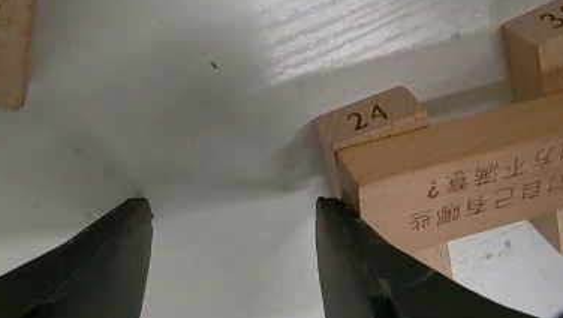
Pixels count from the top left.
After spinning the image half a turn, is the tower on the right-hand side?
No.
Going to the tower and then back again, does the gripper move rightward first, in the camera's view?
Yes.
